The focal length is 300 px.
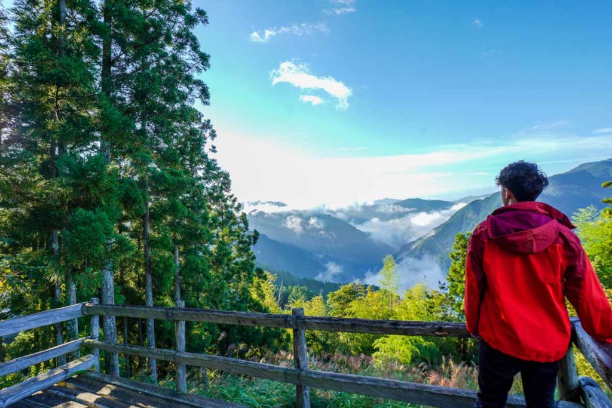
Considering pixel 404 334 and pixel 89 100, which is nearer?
pixel 404 334

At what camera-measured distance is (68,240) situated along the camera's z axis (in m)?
6.07

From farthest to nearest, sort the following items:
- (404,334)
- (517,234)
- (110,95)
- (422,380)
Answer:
1. (110,95)
2. (422,380)
3. (404,334)
4. (517,234)

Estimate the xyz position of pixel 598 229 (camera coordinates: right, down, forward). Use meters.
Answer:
(18.01, 1.58, 18.27)

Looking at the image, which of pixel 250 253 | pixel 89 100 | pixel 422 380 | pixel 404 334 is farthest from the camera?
pixel 250 253

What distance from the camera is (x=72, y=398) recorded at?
13.0ft

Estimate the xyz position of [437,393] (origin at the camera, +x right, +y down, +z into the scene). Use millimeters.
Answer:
(1260, 1825, 2850)

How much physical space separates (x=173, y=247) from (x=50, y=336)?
278 inches

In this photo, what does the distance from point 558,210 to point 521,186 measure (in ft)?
1.14

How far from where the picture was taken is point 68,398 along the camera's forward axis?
398cm

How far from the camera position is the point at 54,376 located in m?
4.38

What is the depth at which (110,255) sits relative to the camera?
6.89 m

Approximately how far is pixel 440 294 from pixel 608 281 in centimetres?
1532

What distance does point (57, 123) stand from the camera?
7012 mm

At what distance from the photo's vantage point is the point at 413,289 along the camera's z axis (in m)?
34.7

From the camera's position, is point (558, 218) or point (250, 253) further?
point (250, 253)

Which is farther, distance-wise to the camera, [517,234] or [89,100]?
[89,100]

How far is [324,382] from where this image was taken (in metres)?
3.28

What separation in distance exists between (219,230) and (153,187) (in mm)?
10899

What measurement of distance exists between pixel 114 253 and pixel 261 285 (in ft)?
83.6

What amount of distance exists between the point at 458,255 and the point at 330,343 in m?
15.8

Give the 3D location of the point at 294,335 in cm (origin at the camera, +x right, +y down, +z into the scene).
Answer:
(-14, 152, 344)

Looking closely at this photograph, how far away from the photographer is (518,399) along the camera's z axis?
8.54ft
